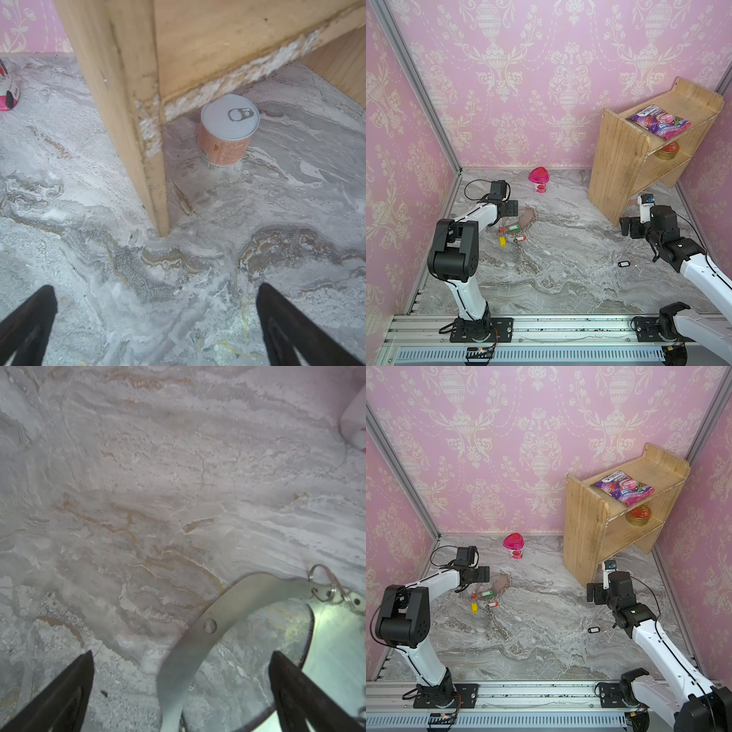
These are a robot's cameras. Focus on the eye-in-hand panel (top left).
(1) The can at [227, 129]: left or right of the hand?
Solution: right
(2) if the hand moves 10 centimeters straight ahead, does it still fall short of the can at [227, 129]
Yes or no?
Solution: yes
